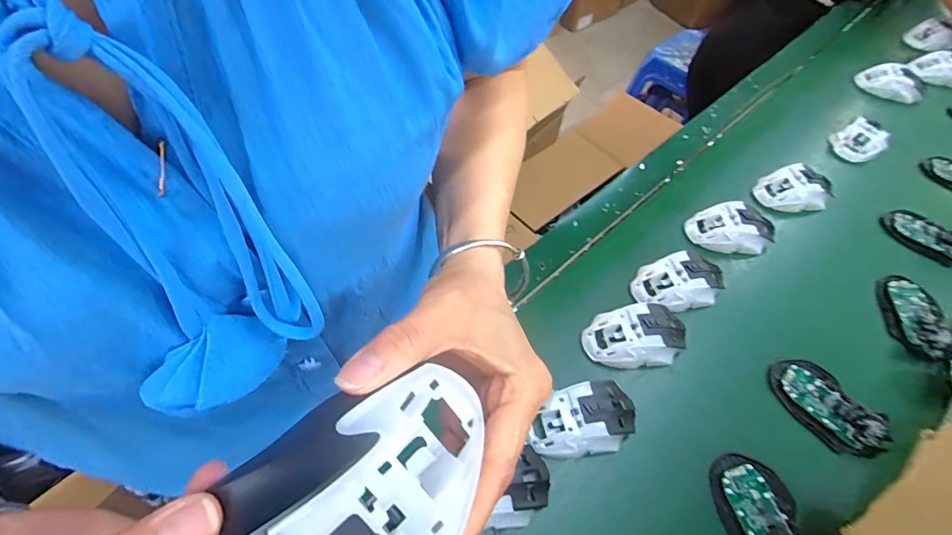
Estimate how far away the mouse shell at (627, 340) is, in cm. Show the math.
Edge pixels: (580, 341), (685, 330)
Physical size: about 11.9 cm
Apparent size = sqrt((685 - 580)^2 + (341 - 330)^2) = 106 px
Focal length: about 440 px
Distance from the camera = focal length * physical size / apparent size = 440 * 11.9 / 106 = 49.4 cm
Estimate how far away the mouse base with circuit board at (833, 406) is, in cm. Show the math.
Edge pixels: (770, 365), (884, 452)
Physical size: about 15.2 cm
Apparent size = sqrt((884 - 770)^2 + (452 - 365)^2) = 143 px
Distance from the camera = focal length * physical size / apparent size = 440 * 15.2 / 143 = 46.8 cm
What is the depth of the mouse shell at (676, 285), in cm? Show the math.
Edge pixels: (629, 291), (722, 273)
Physical size: about 11.5 cm
Apparent size = sqrt((722 - 629)^2 + (291 - 273)^2) = 95 px
Distance from the camera = focal length * physical size / apparent size = 440 * 11.5 / 95 = 53.3 cm
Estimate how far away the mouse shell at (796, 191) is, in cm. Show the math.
Edge pixels: (751, 189), (831, 189)
Physical size: about 11.6 cm
Apparent size = 831 - 751 = 80 px
Distance from the camera = focal length * physical size / apparent size = 440 * 11.6 / 80 = 63.8 cm
